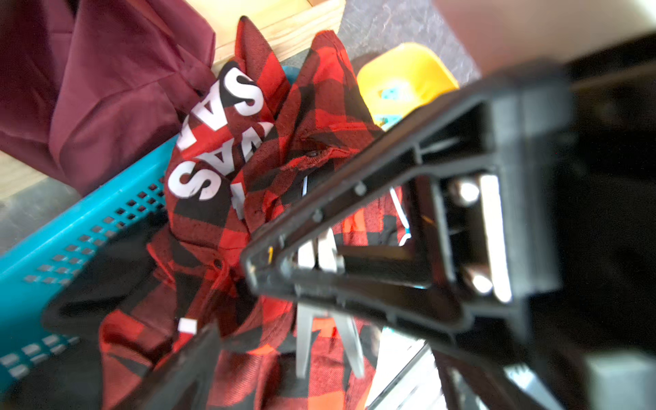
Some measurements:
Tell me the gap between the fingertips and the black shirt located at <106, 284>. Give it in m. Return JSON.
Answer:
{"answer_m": 0.183}
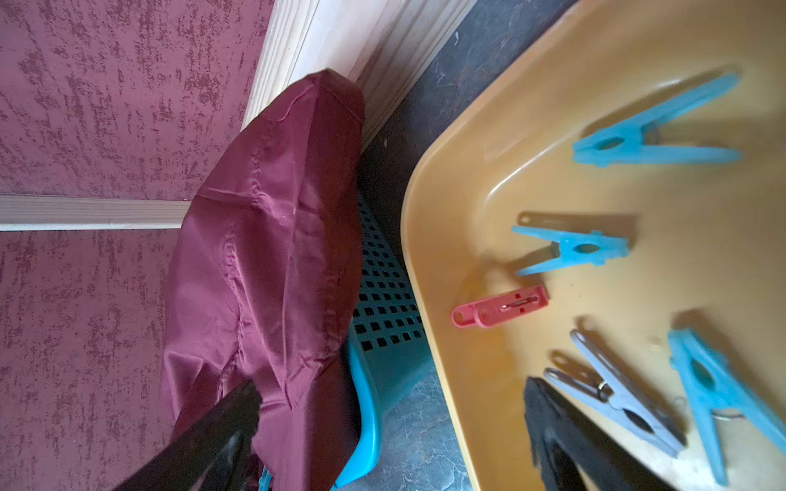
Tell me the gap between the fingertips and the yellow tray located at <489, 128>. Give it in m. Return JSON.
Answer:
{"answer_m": 0.125}
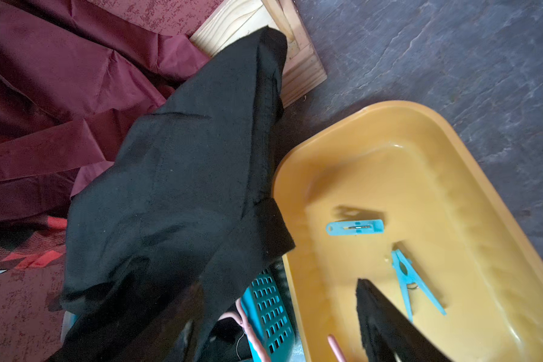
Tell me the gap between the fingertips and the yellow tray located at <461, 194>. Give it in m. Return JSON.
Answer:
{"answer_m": 0.169}
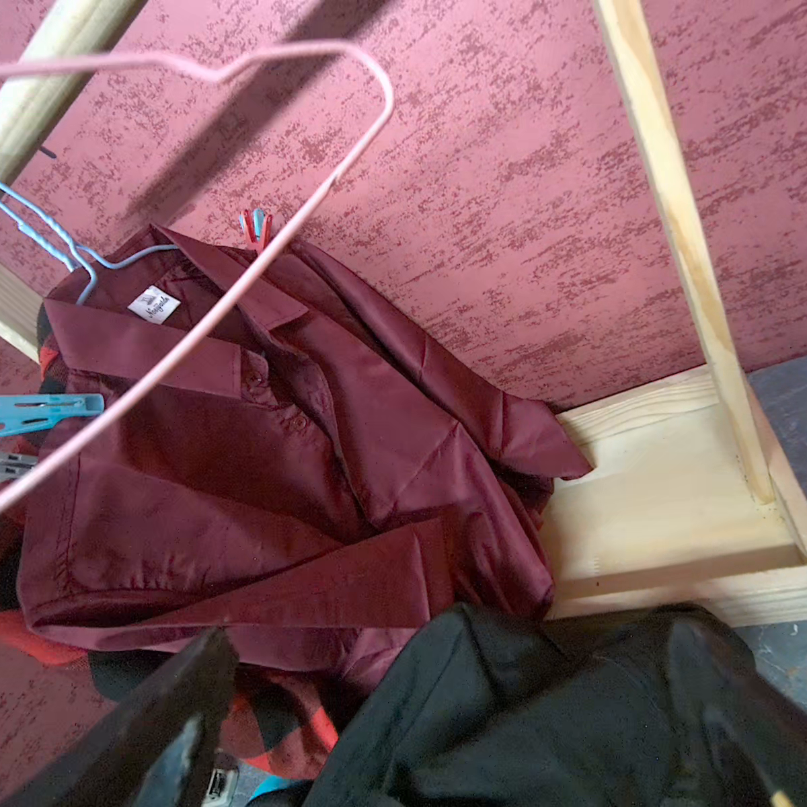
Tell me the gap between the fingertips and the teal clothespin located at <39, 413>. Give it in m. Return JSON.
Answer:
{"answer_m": 0.304}
